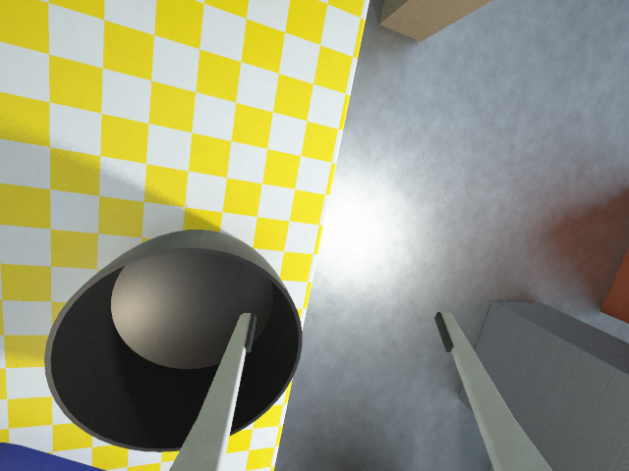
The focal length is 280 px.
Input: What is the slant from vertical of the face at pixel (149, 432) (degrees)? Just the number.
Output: 1
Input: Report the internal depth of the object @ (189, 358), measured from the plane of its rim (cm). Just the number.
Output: 6.5
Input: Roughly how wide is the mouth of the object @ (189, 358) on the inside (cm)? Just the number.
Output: 13.2
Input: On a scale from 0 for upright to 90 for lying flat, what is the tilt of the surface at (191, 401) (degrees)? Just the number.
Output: 5
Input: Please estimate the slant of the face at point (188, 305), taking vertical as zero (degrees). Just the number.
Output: 90
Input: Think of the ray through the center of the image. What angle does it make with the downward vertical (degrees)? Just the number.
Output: 23
